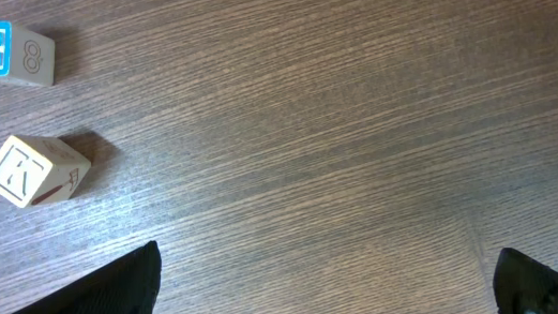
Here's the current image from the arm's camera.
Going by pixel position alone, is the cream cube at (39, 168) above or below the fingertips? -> above
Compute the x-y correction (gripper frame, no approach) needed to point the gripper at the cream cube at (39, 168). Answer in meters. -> left: 0.156 meters, down: 0.021 meters
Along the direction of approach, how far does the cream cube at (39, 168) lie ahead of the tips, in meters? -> 0.089 meters
